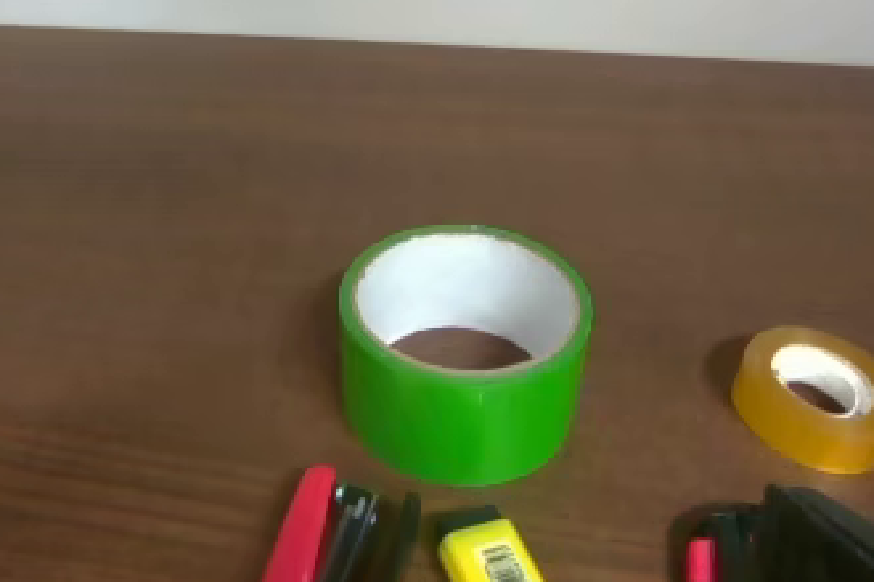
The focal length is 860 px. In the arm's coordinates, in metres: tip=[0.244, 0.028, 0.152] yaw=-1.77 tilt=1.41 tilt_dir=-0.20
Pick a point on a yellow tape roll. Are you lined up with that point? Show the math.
Yellow tape roll: pixel (801, 361)
Spot straight below the gripper: below the image
Error right in the image ≈ 0.167 m
Error up in the image ≈ 0.180 m
Image right, in the arm's axes = (cos(yaw), sin(yaw)) = (cos(-1.77), sin(-1.77)) = (-0.198, -0.980)
Image up, in the arm's axes = (-sin(yaw), cos(yaw)) = (0.980, -0.198)
Move = error right × image right + error up × image up = 0.167 × (-0.198, -0.980) + 0.180 × (0.980, -0.198) = (0.143, -0.199) m
New position = tip + move = (0.244, 0.028) + (0.143, -0.199) = (0.387, -0.171) m
Distance to move = √(0.143² + (-0.199)²) = 0.245 m
Lined up (within 0.02 m)? 0.245 ≥ 0.02, so no
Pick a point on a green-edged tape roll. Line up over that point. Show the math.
Green-edged tape roll: pixel (467, 427)
Spot straight below the gripper: below the image
Error right in the image ≈ 0.034 m
Error up in the image ≈ 0.133 m
Image right, in the arm's axes = (cos(yaw), sin(yaw)) = (cos(-1.77), sin(-1.77)) = (-0.198, -0.980)
Image up, in the arm's axes = (-sin(yaw), cos(yaw)) = (0.980, -0.198)
Move = error right × image right + error up × image up = 0.034 × (-0.198, -0.980) + 0.133 × (0.980, -0.198) = (0.124, -0.060) m
New position = tip + move = (0.244, 0.028) + (0.124, -0.060) = (0.368, -0.032) m
Distance to move = √(0.124² + (-0.060)²) = 0.138 m
Lined up to begin with (within 0.02 m)? 0.138 ≥ 0.02, so no
